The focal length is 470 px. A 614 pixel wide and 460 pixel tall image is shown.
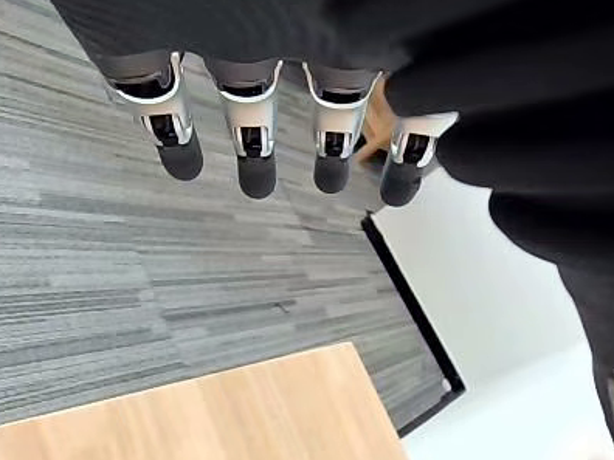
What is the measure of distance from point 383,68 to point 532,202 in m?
0.030

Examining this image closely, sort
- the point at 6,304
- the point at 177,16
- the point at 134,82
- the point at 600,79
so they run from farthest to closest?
the point at 6,304 > the point at 134,82 > the point at 177,16 > the point at 600,79

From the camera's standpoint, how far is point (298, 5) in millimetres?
68

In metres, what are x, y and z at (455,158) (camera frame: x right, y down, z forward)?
(0.023, -0.011, 0.070)

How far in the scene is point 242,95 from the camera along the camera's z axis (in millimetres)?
151

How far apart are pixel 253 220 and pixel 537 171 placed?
134.2 cm

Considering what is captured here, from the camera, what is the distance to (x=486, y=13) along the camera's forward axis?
0.052m

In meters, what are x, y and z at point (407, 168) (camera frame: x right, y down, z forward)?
(0.037, -0.023, 0.169)

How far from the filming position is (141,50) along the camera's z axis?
96 mm

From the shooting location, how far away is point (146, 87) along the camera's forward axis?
0.126 m

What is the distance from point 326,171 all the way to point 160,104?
0.262ft

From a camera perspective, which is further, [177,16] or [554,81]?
[177,16]

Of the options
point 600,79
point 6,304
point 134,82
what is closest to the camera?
point 600,79

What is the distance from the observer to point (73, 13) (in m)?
0.087

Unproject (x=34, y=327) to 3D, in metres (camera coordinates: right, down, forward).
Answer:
(-0.459, 0.167, 0.845)

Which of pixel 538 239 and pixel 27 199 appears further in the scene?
pixel 27 199

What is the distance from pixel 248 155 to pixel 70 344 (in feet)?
2.710

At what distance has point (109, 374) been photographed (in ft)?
2.917

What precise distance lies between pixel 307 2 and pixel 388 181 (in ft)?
0.394

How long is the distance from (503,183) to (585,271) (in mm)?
17

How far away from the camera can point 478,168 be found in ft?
0.218

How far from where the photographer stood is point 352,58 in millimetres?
75

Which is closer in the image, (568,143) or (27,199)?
(568,143)
